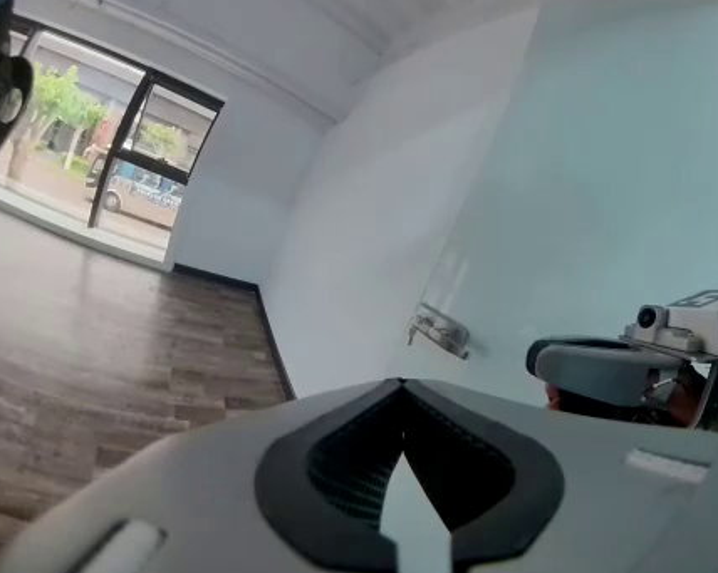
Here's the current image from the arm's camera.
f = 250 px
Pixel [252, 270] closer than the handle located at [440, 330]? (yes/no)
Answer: no
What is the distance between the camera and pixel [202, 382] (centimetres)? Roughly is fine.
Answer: 137 cm
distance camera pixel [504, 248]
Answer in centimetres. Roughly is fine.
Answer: 55 cm
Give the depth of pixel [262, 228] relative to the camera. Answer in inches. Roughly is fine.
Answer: 98 in
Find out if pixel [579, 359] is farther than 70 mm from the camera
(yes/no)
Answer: yes
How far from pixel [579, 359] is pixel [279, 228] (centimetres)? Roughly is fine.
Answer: 270 cm
